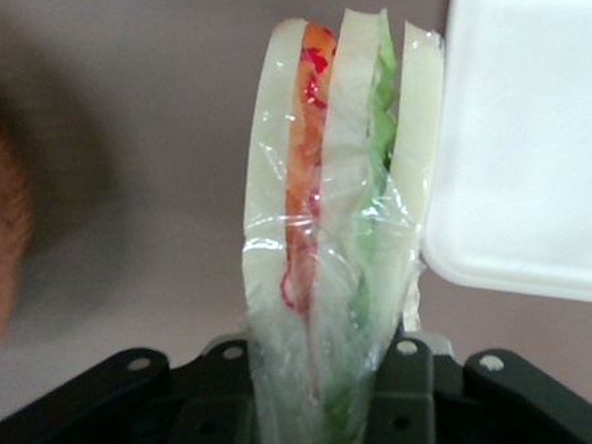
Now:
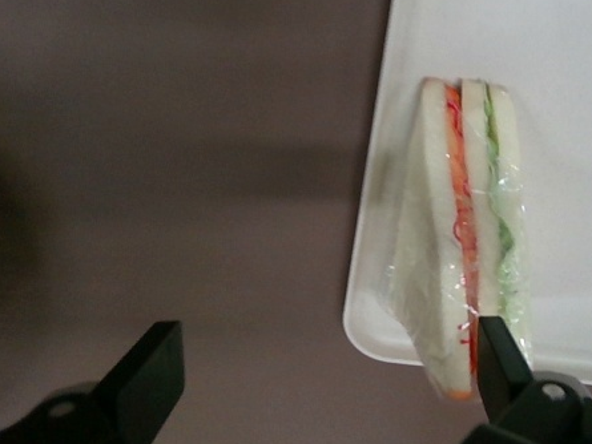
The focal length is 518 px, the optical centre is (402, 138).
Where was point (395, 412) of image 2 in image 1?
[480, 339]
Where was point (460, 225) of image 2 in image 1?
moved
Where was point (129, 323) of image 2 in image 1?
[210, 240]
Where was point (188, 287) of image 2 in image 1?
hidden
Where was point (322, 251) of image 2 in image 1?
hidden
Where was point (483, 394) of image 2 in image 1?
on the gripper
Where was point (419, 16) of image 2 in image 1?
out of view
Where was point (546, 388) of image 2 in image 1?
on the gripper
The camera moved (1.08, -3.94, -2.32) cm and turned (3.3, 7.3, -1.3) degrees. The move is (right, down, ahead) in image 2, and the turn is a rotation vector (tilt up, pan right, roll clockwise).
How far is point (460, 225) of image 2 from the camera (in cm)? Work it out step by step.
In image 1: it moved, so can't triangulate
Depth by eye ≈ 23.7 cm
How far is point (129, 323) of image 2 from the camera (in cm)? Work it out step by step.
In image 1: (210, 240)
Lens distortion: small
Corrected for the turn = (210, 240) rotated by (-3.3, -7.3, 1.3) degrees = (125, 273)
Disparity in y = 273 - 323 = -50 px
Pixels from centre = 273 - 138 = 135 px
Depth = (focal length × move down - pixels from centre × move ahead) / disparity = (518 × (-3.94) - 135 × (-2.32)) / (-50) = (-2040.92 - (-313.2)) / (-50) = -1727.72 / (-50) = 34.6 cm
